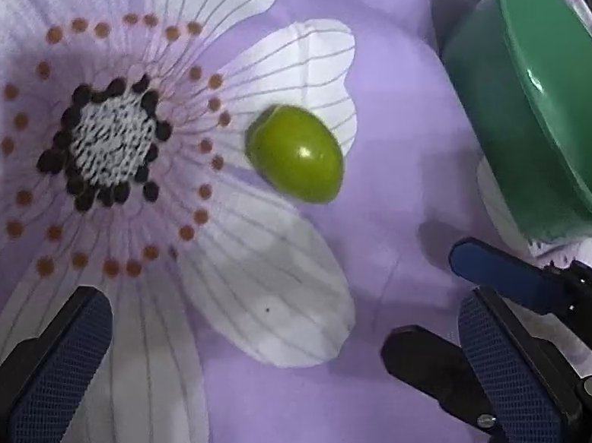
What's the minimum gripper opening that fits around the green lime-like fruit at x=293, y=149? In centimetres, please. 3.3 centimetres
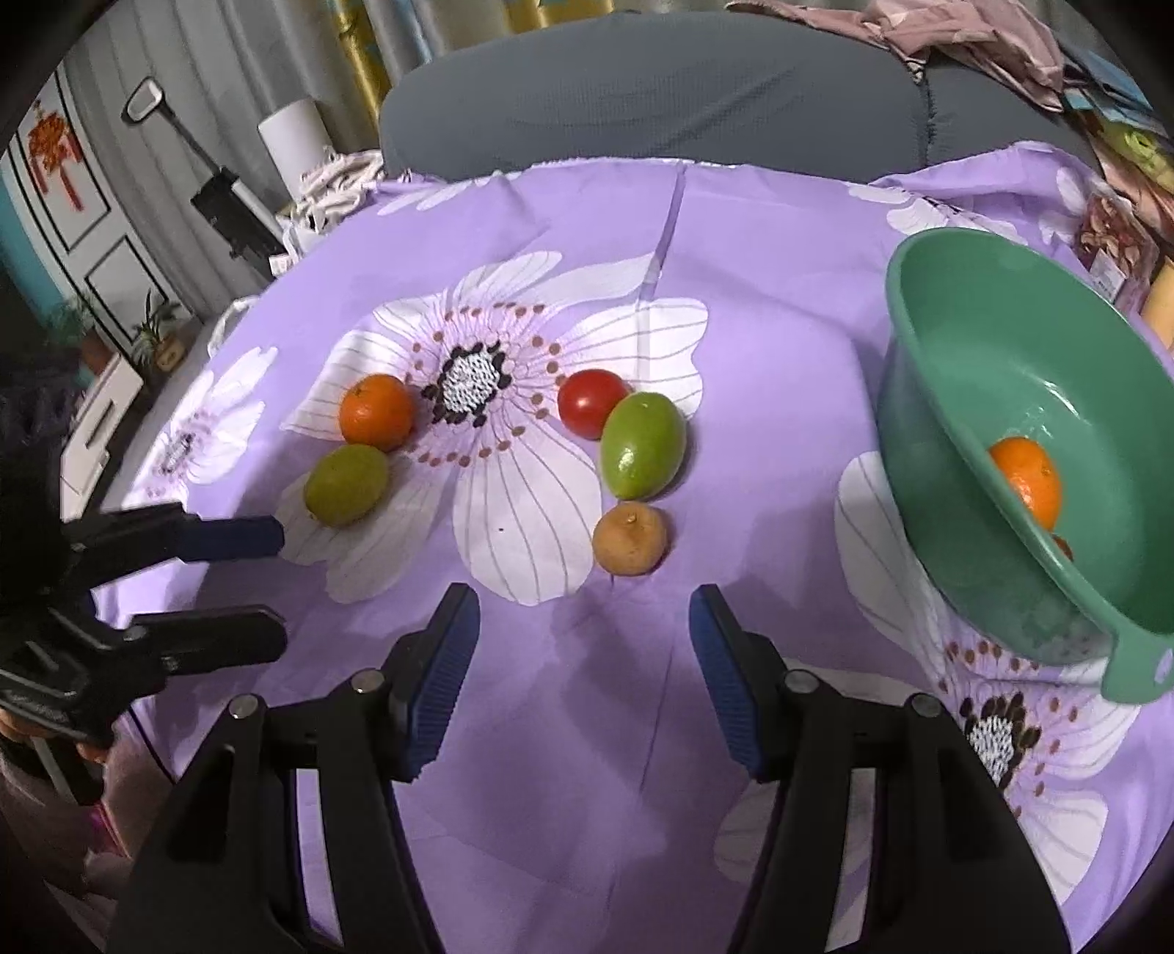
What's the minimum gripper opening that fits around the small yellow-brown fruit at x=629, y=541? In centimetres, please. 2.6 centimetres
